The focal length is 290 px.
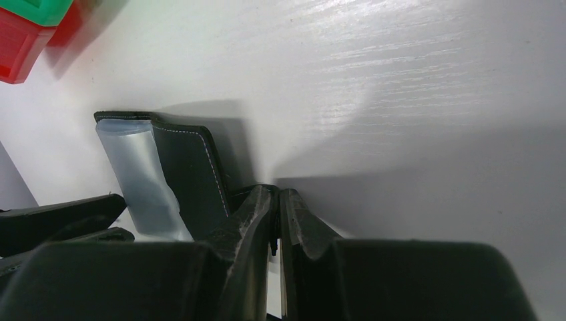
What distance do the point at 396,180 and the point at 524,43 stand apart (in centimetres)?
5.8

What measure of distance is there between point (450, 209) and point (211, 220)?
122 mm

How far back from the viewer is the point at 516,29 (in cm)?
7.7

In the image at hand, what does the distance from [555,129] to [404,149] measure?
0.137ft

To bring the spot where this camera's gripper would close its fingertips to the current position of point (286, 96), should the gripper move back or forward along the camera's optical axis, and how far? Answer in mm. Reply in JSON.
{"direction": "back", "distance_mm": 21}

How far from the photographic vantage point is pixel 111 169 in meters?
0.275

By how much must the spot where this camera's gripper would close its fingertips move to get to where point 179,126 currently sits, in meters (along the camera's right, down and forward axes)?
(-0.051, -0.035, 0.001)

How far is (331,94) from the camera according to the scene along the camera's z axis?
0.380 feet

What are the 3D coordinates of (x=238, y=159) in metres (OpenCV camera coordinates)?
(-0.024, 0.000, 0.164)

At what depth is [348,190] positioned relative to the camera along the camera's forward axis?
130 millimetres

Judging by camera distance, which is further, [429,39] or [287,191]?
[287,191]

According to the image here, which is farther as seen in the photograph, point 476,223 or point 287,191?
point 287,191

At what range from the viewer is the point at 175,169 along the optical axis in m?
0.171

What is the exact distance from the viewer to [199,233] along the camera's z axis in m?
0.187

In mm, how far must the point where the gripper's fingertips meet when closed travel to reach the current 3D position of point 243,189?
24

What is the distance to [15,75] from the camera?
0.735 feet

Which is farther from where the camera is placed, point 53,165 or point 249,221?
point 53,165

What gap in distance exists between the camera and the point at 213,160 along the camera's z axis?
0.473ft

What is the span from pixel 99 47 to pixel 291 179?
16.7cm

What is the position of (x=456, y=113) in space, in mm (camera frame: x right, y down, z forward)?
(57, -15, 93)

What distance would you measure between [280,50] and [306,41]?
0.013m

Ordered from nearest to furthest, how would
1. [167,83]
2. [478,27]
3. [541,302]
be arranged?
[478,27] → [541,302] → [167,83]

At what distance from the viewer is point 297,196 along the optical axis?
0.126 metres

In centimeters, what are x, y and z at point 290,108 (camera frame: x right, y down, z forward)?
(0.4, -2.3, 13.0)

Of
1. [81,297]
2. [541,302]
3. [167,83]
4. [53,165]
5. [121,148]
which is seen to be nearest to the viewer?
[81,297]

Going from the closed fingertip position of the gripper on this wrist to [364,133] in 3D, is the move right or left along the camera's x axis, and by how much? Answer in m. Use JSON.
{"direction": "right", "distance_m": 0.036}

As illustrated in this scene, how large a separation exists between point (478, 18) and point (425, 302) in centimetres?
8.6
